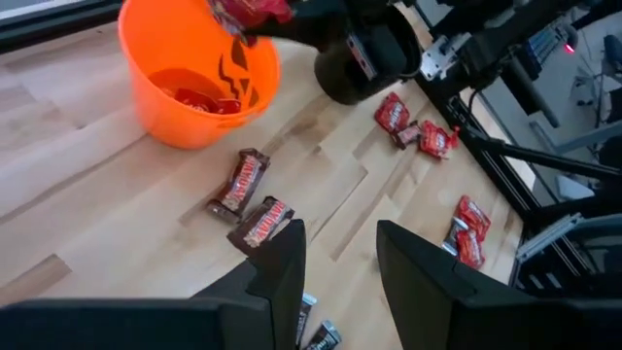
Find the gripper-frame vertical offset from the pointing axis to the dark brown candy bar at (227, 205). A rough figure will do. 9 cm down
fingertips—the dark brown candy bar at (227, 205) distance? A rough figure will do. 27 cm
